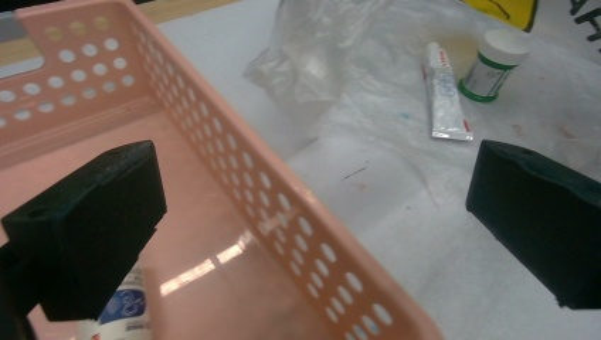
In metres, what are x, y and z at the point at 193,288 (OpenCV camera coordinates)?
(-0.062, 0.068, 0.178)

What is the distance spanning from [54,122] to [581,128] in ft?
1.494

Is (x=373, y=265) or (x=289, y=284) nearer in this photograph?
(x=373, y=265)

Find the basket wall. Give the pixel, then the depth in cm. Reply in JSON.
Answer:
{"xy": [298, 228], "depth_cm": 14.0}

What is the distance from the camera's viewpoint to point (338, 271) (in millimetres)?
126

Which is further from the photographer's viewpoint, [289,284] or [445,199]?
[445,199]

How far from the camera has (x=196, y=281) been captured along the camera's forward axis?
0.181 meters

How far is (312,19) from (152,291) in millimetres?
180

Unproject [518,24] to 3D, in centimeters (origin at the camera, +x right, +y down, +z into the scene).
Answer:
(22.1, -14.9, 31.1)

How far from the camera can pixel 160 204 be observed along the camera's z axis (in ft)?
0.263

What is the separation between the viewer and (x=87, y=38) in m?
0.217

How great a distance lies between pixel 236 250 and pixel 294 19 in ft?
0.466

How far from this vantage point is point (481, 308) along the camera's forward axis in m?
0.183

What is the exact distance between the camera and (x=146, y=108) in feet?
0.862

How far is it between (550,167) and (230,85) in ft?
0.879

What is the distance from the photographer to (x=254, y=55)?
0.322 m

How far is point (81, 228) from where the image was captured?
0.185 feet

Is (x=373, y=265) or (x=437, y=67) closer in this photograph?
(x=373, y=265)
